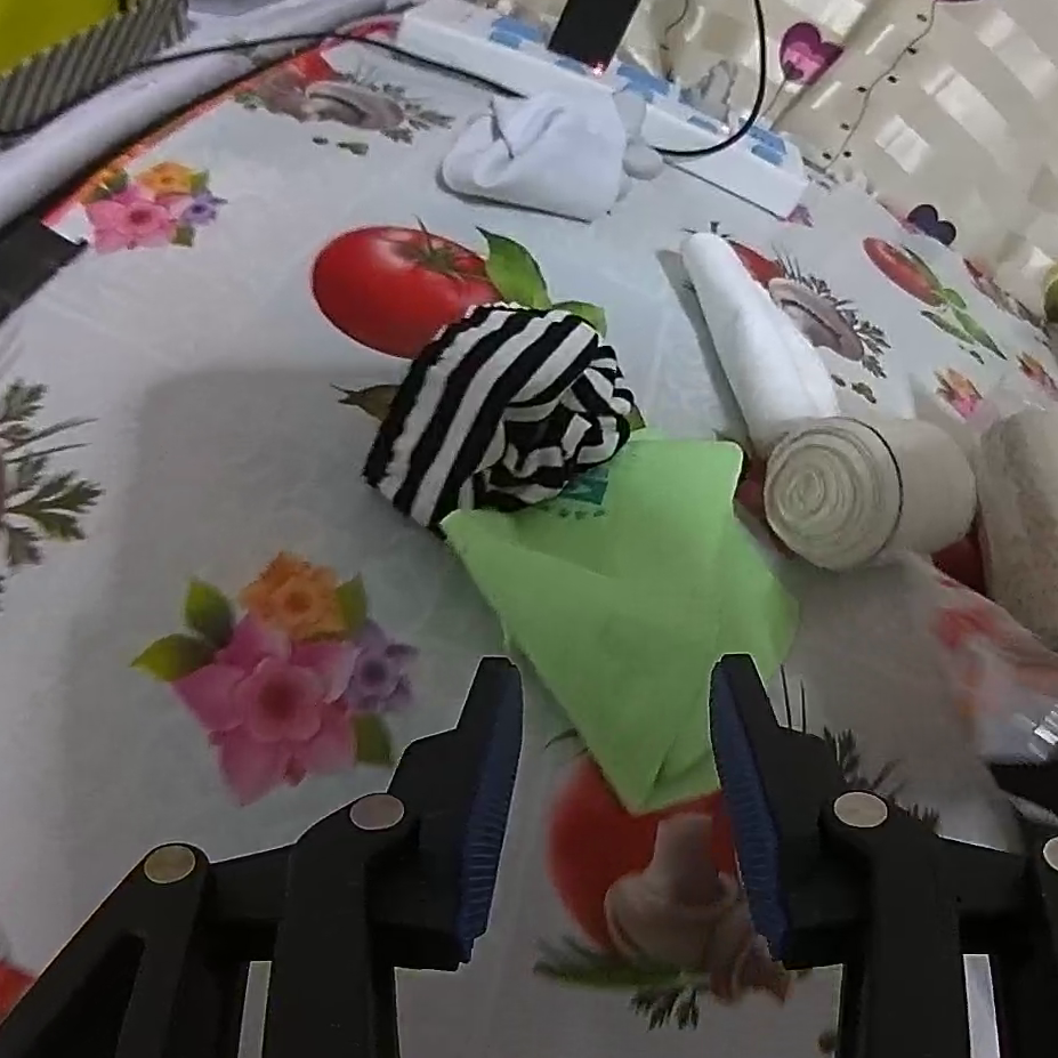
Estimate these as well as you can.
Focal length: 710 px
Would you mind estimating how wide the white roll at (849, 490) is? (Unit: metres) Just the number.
0.039

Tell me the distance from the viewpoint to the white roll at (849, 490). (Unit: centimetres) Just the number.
18.2

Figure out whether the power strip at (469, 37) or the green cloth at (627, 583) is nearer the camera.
green cloth

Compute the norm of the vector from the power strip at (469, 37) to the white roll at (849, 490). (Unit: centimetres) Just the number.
32.2

